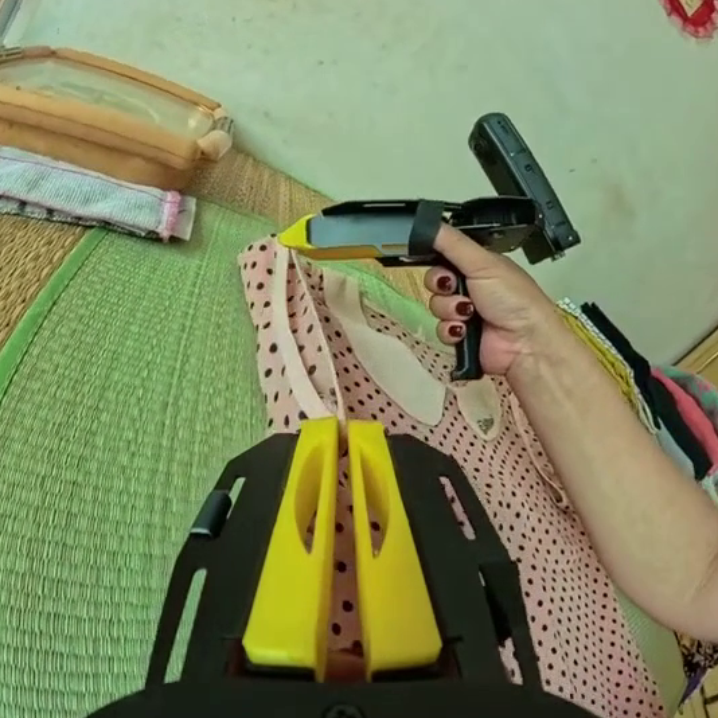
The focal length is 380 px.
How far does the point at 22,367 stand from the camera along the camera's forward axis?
0.241 metres

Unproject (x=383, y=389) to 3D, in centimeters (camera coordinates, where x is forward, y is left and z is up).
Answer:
(55.7, -3.7, -4.3)

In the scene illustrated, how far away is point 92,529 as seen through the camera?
0.202m

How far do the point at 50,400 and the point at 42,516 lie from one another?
0.102 m

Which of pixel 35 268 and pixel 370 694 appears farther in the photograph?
pixel 35 268

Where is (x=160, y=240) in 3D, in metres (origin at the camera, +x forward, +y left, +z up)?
(0.487, 0.276, 0.179)

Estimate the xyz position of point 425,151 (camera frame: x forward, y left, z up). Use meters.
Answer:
(1.095, -0.205, 0.650)

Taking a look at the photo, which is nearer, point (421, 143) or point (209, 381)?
point (209, 381)

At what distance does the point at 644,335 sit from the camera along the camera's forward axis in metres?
1.979

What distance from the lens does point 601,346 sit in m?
1.212

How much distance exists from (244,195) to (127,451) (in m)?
0.668

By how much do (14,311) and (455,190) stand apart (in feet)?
4.048

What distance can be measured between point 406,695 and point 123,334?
1.293ft

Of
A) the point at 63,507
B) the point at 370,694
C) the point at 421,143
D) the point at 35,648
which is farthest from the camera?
the point at 421,143

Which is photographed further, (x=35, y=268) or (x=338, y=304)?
(x=338, y=304)

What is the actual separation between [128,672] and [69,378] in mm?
239

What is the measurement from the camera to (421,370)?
623 mm

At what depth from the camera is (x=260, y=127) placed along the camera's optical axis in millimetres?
947

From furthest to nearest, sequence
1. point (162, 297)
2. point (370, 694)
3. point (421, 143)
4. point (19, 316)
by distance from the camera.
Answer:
1. point (421, 143)
2. point (162, 297)
3. point (19, 316)
4. point (370, 694)

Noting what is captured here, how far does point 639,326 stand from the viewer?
1893mm

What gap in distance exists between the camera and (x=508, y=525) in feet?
1.668

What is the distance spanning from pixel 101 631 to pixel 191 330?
12.53 inches

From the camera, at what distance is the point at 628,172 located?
4.042 feet
